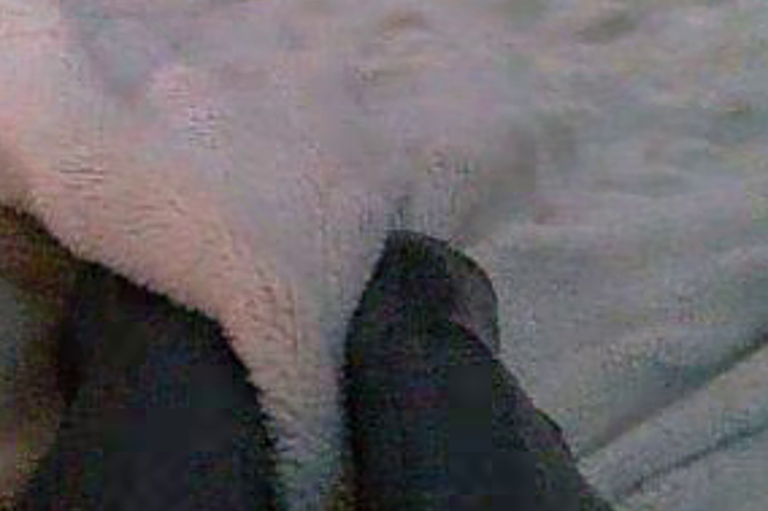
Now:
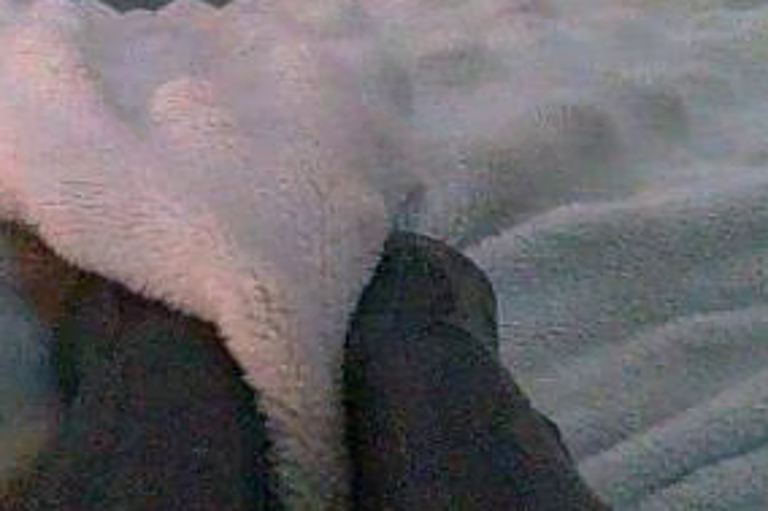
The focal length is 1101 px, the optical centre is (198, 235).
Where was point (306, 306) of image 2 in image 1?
moved
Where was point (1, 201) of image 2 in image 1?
moved
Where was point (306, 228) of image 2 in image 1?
moved
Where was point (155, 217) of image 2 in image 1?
moved
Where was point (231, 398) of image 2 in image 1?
on the gripper
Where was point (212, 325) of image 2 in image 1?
moved
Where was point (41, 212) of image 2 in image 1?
moved
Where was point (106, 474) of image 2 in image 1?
on the gripper
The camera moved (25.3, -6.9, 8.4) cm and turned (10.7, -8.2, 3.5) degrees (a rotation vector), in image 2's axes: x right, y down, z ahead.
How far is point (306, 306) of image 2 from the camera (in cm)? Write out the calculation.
Match in image 1: it moved, so can't triangulate
Depth by eye ≈ 7.3 cm
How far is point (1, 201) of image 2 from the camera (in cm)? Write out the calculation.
Match in image 1: it moved, so can't triangulate
Depth by eye ≈ 9.6 cm
